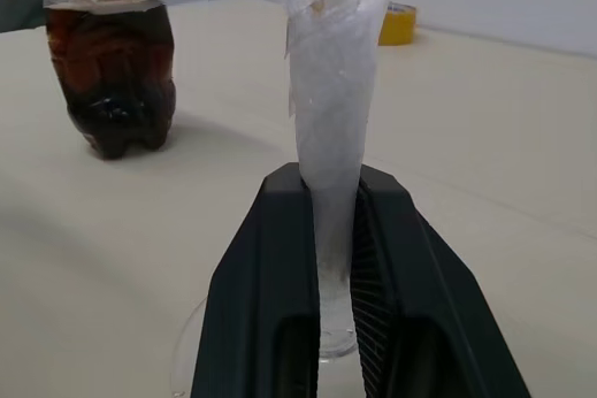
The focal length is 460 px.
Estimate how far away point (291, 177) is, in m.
0.080
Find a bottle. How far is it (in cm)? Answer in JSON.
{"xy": [109, 30], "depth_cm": 25.2}
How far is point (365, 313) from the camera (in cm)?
7.0
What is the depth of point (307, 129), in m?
0.076
